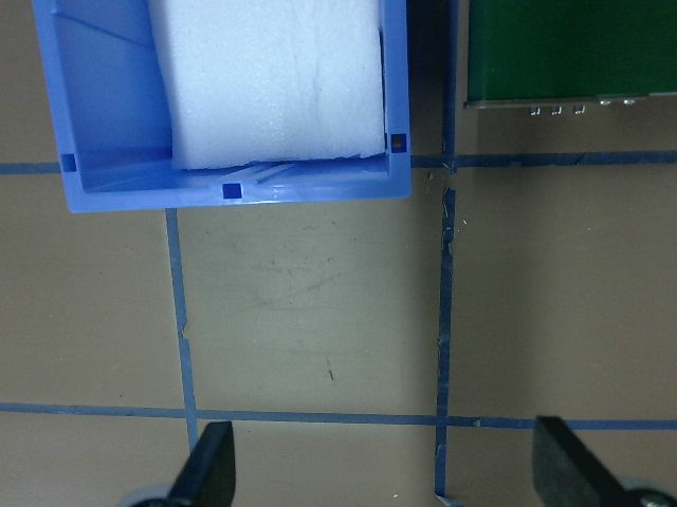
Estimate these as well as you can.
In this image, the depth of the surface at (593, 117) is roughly 38.3 cm.
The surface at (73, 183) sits 28.6 cm from the camera.
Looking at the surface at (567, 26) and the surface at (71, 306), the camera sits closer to the surface at (567, 26).
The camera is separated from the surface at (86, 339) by 46.7 cm.
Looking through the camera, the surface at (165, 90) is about 38.1 cm away.
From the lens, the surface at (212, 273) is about 44.1 cm away.
